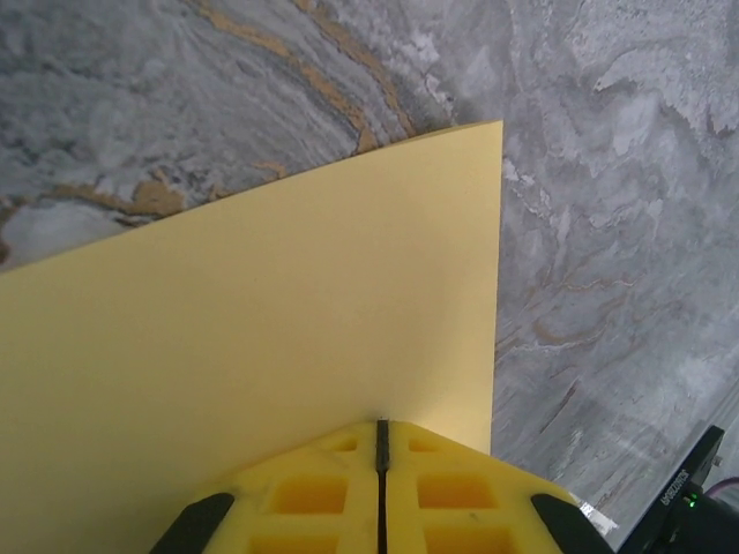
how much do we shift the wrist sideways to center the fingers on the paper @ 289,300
Maybe 1.4 centimeters left.
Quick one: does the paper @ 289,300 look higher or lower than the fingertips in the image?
The paper @ 289,300 is higher in the image.
